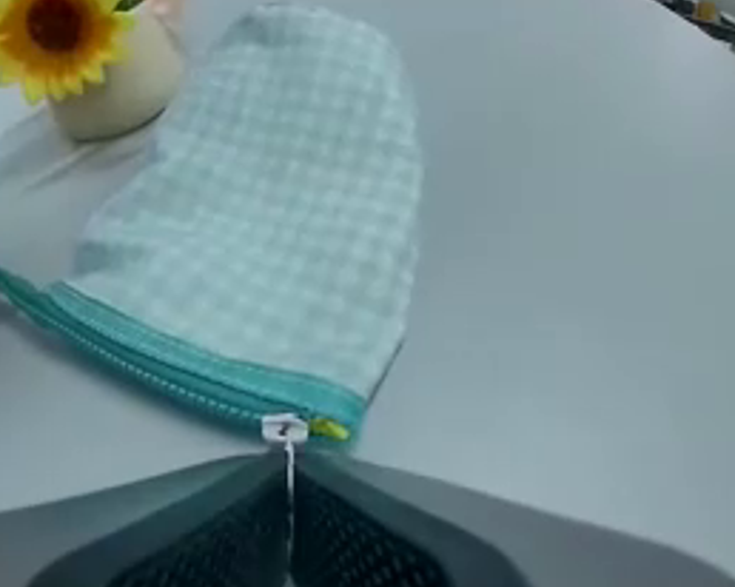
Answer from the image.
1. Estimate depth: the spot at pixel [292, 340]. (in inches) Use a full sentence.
The depth of the spot at pixel [292, 340] is 5.5 inches.
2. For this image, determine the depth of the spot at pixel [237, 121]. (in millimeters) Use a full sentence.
Measured from the camera, the spot at pixel [237, 121] is 171 millimeters away.
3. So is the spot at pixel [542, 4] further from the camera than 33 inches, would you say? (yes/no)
no
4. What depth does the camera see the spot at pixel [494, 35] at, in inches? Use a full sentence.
Along the camera's viewing axis, the spot at pixel [494, 35] is 12.3 inches out.
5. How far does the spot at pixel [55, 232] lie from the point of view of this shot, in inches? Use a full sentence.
The estimated depth of the spot at pixel [55, 232] from the camera is 8.3 inches.
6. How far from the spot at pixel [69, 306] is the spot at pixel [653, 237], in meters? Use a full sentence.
The distance of the spot at pixel [653, 237] from the spot at pixel [69, 306] is about 0.244 meters.
